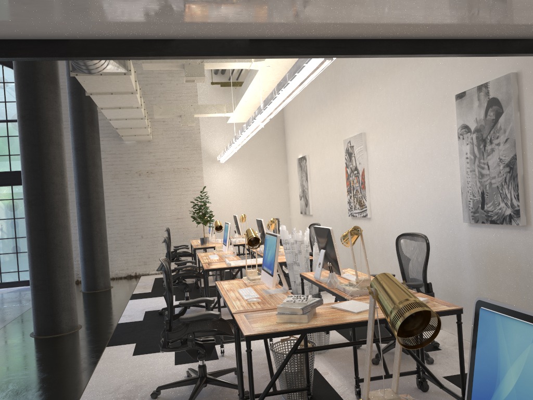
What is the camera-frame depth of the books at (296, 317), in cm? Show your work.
Opposite edges: (276, 316), (315, 312)
True size parallel to the image plane ~ 25.2 cm
Size in the image = sqrt((315 - 276)**2 + (316 - 312)**2) = 39 px
Focal length ~ 460 px
Depth = focal length * true size / size in the image = 460 * 25.2 / 39 = 297.2 cm
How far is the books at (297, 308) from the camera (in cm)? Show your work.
Opposite edges: (277, 310), (323, 303)
True size parallel to the image plane ~ 29.5 cm
Size in the image = sqrt((323 - 277)**2 + (310 - 303)**2) = 47 px
Depth = focal length * true size / size in the image = 460 * 29.5 / 47 = 288.7 cm
